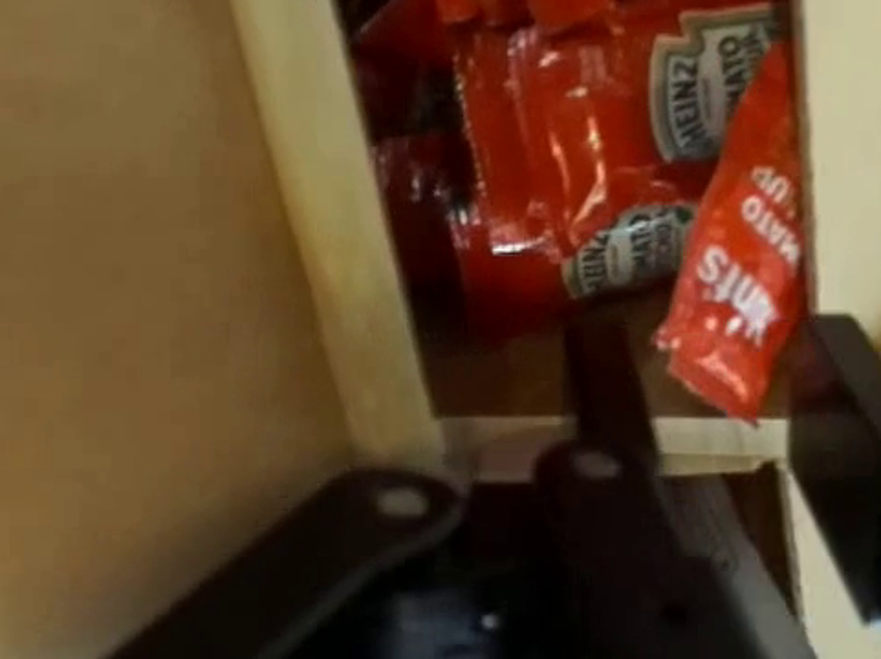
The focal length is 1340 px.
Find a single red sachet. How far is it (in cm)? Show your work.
Position in the image: (750, 220)
Endpoints: (700, 207), (804, 243)
Size in pixels = sqrt((804 - 700)^2 + (243 - 207)^2) = 110 px
Real size: about 1.5 cm
Distance from the camera = focal length * real size / size in pixels = 1340 * 1.5 / 110 = 18.3 cm
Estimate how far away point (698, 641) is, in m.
0.09
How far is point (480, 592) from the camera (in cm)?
11.9
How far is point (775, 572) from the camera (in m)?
0.24
